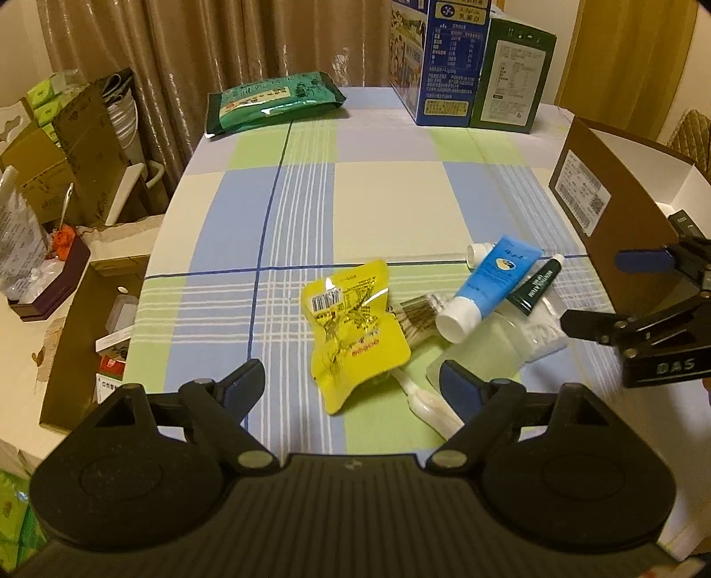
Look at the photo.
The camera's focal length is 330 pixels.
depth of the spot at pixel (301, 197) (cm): 36.3
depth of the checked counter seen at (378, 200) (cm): 36.3
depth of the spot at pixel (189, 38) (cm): 96.9
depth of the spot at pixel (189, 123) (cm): 125.5
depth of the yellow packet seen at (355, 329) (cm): 22.5
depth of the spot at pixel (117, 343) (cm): 49.3
